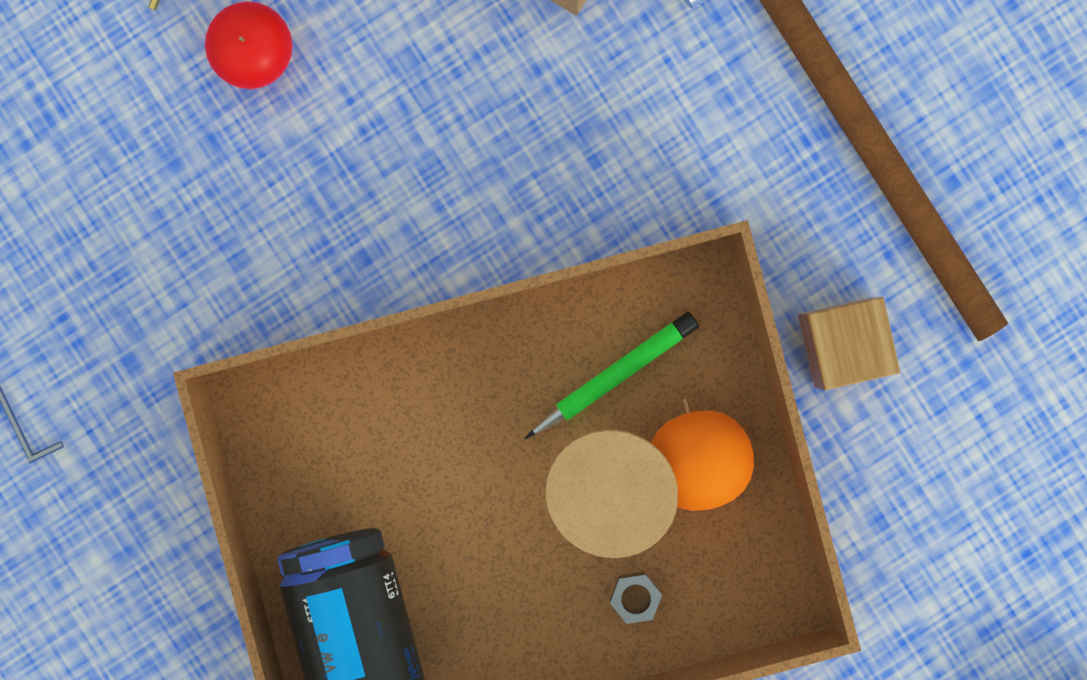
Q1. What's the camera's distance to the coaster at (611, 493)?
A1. approximately 1.39 meters

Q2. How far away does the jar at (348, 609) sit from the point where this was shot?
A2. approximately 1.37 meters

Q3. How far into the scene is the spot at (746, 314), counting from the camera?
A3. approximately 1.45 meters

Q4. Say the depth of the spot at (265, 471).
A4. approximately 1.45 meters

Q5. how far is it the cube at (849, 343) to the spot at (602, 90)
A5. approximately 0.25 meters

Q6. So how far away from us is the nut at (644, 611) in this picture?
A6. approximately 1.43 meters

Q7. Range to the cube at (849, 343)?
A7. approximately 1.40 meters

